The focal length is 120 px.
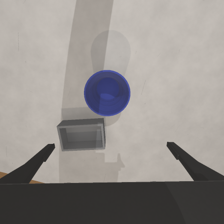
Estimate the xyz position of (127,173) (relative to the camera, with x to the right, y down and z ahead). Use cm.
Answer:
(5.0, 20.5, 40.9)

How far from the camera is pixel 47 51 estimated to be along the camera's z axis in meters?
0.29

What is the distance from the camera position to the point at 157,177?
0.42m

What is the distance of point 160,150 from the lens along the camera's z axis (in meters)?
0.38

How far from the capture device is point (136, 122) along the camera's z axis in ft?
1.16

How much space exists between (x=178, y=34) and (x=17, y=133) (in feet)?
1.66

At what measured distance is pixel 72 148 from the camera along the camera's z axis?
0.33m

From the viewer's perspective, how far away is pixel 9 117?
0.34 metres

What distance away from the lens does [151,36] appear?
0.28 meters

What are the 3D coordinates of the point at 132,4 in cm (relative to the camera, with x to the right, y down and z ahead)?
(4.6, -23.6, 26.5)

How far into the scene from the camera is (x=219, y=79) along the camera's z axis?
12.54 inches

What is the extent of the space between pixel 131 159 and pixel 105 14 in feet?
1.30

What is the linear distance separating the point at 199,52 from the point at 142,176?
1.296 ft

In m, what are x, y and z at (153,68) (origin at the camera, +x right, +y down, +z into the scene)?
(0.106, -0.110, 0.307)

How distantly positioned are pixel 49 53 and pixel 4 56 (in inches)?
4.38

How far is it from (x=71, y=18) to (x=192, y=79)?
33.2 cm

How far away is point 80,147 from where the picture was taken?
33.4 centimetres

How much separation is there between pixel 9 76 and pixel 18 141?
190 mm

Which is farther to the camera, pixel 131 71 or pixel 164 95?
pixel 164 95
